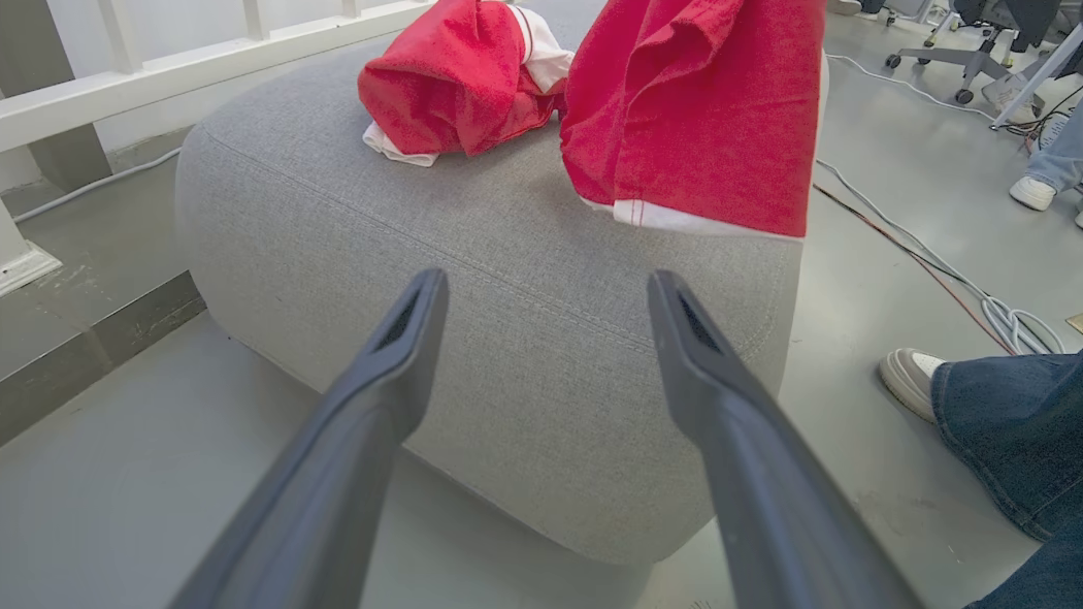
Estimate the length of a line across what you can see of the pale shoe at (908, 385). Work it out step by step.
Real span ≈ 8.7 cm
Edge pixels: (905, 405), (914, 349)
Apparent span = √((914 - 905)² + (405 - 349)²) = 57 px
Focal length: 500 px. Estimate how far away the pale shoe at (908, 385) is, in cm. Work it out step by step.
Depth = focal length · real span / apparent span = 500 · 8.7 / 57 = 76.3 cm
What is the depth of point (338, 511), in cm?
6.4
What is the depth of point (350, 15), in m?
0.873
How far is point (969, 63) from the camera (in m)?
2.238
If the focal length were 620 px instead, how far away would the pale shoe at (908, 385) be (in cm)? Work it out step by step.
Depth = focal length · real span / apparent span = 620 · 8.7 / 57 = 94.6 cm
